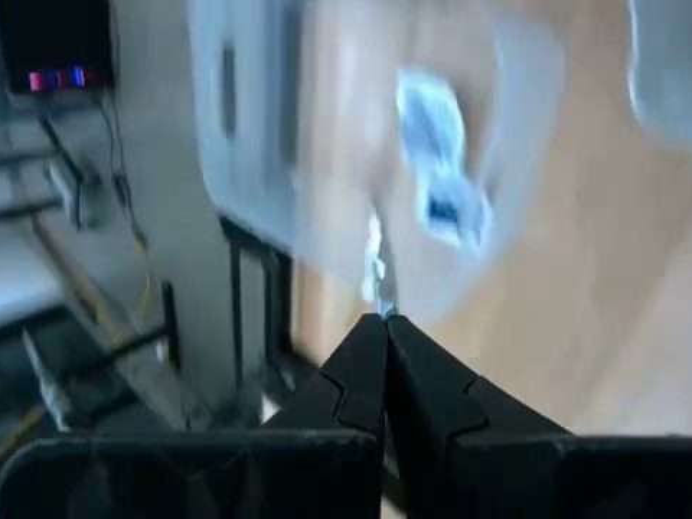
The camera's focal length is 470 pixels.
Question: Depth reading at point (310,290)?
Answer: 42.0 centimeters.

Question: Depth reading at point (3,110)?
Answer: 241.5 centimeters.

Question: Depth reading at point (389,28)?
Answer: 27.3 centimeters.

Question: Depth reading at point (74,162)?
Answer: 303.5 centimeters.

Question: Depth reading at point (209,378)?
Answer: 273.7 centimeters.

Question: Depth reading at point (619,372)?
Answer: 25.0 centimeters.

